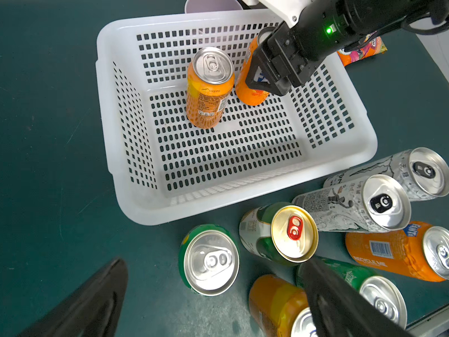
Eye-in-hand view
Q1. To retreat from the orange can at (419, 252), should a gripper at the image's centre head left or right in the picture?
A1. left

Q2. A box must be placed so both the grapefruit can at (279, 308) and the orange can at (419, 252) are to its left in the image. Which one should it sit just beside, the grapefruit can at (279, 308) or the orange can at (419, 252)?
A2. the orange can

